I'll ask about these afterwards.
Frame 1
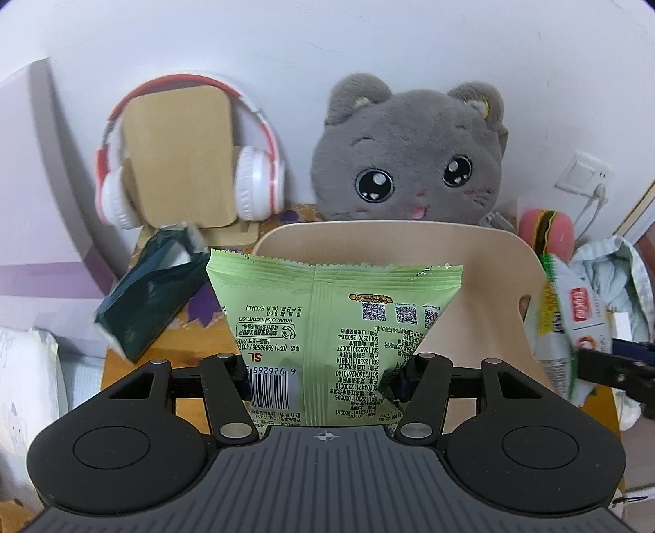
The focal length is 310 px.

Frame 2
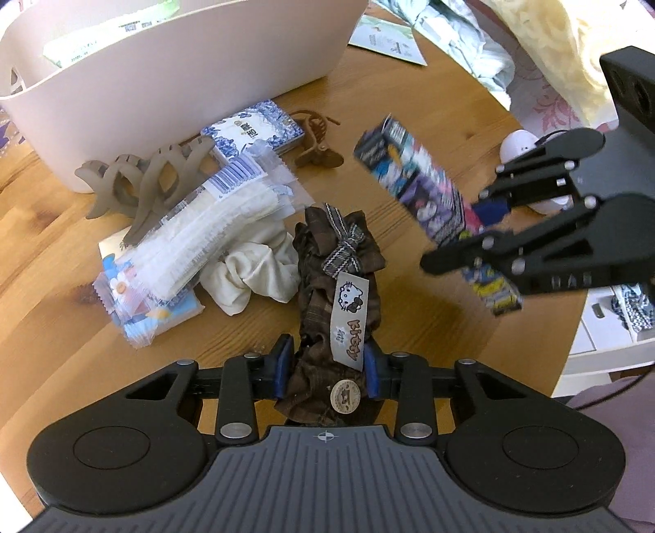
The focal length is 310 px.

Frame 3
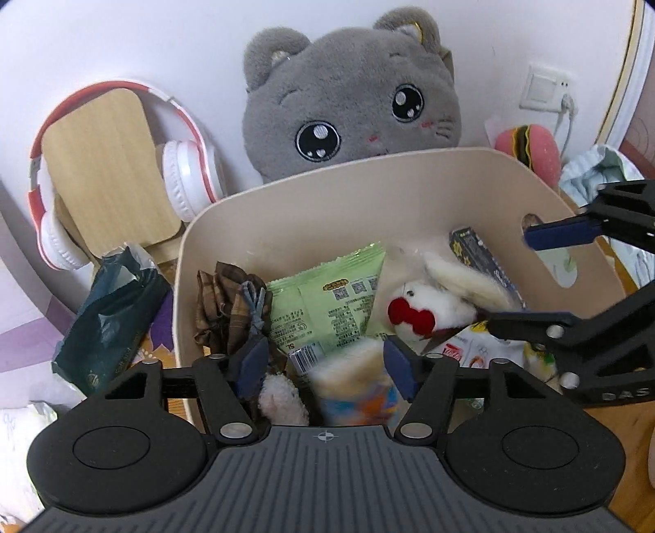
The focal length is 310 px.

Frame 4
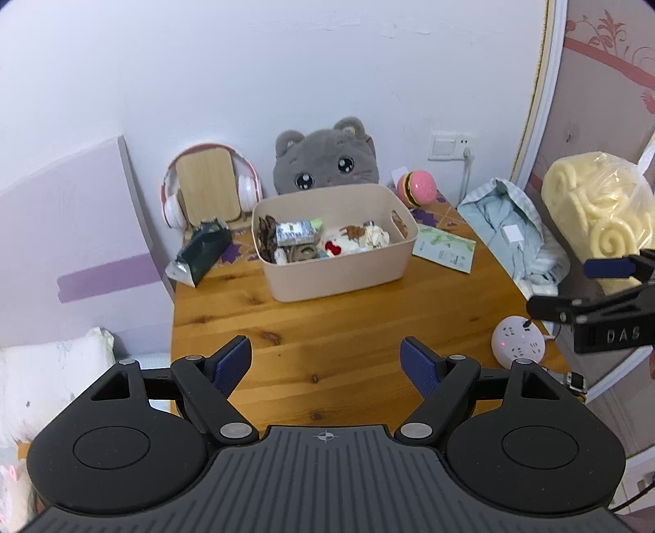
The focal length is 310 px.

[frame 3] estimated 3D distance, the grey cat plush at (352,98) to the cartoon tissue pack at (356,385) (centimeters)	24.3
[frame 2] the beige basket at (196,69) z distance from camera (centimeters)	13.6
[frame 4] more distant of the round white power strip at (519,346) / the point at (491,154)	point at (491,154)
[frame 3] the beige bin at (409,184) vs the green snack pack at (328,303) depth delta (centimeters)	5.3
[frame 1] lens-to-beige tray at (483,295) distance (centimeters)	35.0
